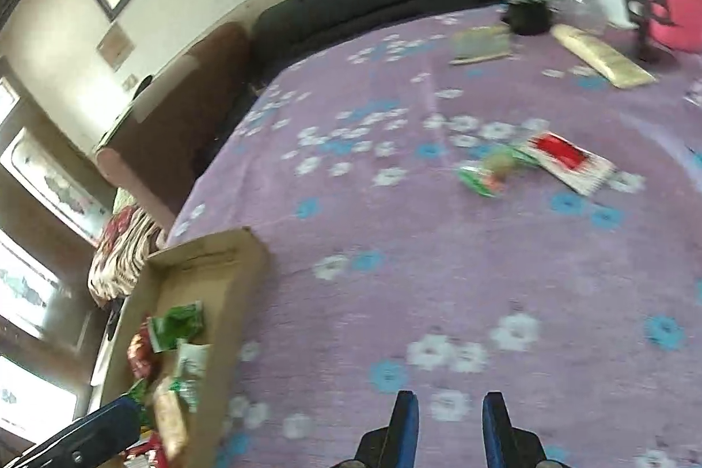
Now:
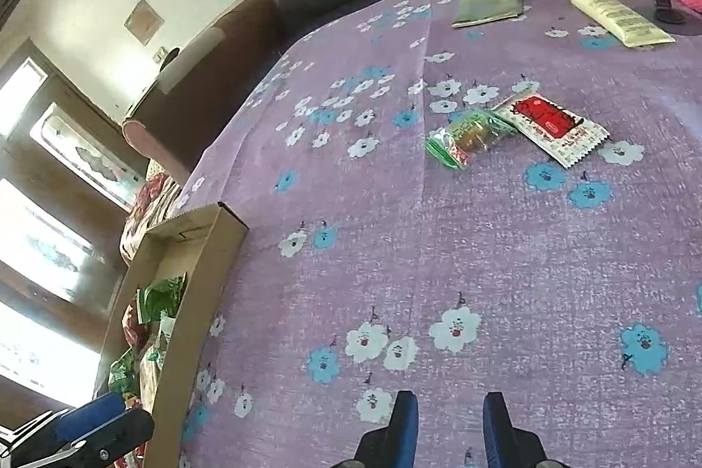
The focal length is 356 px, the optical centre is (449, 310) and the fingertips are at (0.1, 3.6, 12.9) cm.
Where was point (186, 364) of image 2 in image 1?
[220, 390]
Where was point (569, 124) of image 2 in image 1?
[580, 157]
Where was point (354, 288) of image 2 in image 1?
[410, 305]
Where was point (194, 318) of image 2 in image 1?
[226, 343]
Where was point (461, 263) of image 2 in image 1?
[513, 277]
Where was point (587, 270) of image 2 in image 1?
[614, 277]
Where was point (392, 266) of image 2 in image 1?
[446, 284]
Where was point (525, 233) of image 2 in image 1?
[561, 250]
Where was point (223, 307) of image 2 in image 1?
[252, 332]
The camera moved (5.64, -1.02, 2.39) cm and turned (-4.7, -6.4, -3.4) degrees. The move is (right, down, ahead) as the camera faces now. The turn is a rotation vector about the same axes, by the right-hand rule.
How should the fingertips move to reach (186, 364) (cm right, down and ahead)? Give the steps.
In image 1: (220, 390)
Lens distortion: too large to triangulate
Depth ≈ 22.0 cm
Right of the camera ≈ -20.6 cm
Down from the camera ≈ 4.2 cm
From the fingertips = (right, down, depth) - fingertips = (-20.6, 4.2, 22.0) - (0.1, 3.6, 12.9) = (-20.7, 0.6, 9.1) cm
Between the fingers? no
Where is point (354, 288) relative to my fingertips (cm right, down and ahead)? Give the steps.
In image 1: (410, 305)
Lens distortion: small
Corrected for the turn = (410, 305) rotated by (4.7, 6.4, 3.4) degrees = (451, 275)
Disparity in x = 451 - 354 = 97 px
Pixels from centre = 451 - 449 = 2 px
Depth = (focal length · move right - pixels from centre · move ahead) / disparity = (356 · 5.64 - 2 · 2.39) / 97 = (2007.84 - 4.78) / 97 = 2003.06 / 97 = 20.7 cm
Right of the camera ≈ -5.7 cm
Down from the camera ≈ -1.3 cm
From the fingertips = (right, down, depth) - fingertips = (-5.7, -1.3, 20.7) - (0.1, 3.6, 12.9) = (-5.8, -4.9, 7.8) cm
Between the fingers? no
